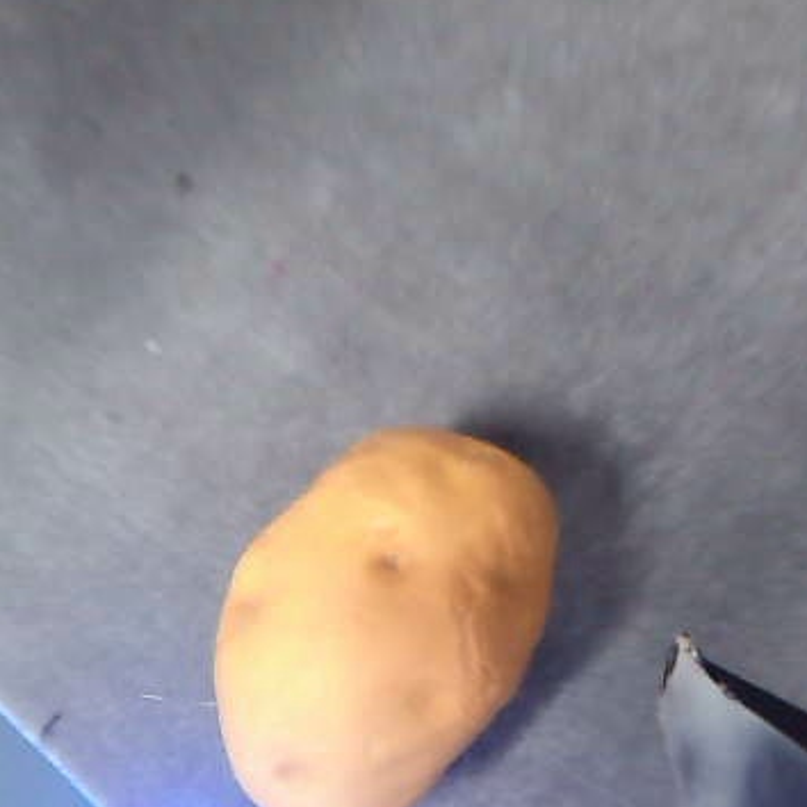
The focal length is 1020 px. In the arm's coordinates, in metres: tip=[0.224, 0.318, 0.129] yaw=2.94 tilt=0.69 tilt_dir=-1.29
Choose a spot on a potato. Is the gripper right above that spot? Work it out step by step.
Potato: pixel (386, 628)
Spot straight below the gripper: (429, 687)
Gap right in the image ≈ -0.008 m
Gap up in the image ≈ 0.012 m
Image right, in the arm's axes = (cos(yaw), sin(yaw)) = (cos(2.94), sin(2.94)) = (-0.980, 0.200)
Image up, in the arm's axes = (-sin(yaw), cos(yaw)) = (-0.200, -0.980)
Move = gap right * image right + gap up * image up = -0.008 * (-0.980, 0.200) + 0.012 * (-0.200, -0.980) = (0.005, -0.013) m
New position = tip + move = (0.224, 0.318) + (0.005, -0.013) = (0.229, 0.305) m
Length of the move = sqrt(0.005^2 + (-0.013)^2) = 0.014 m
Lined up (within 0.02 m)? 0.014 < 0.02, so yes
